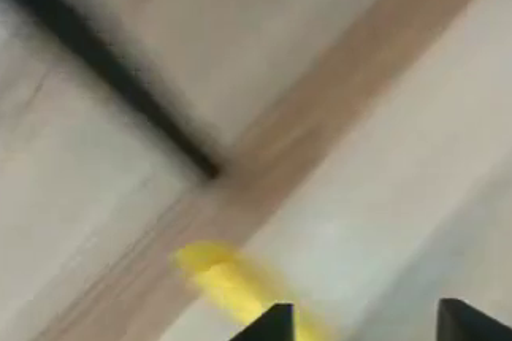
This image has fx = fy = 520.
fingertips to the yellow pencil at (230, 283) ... 7.6 cm
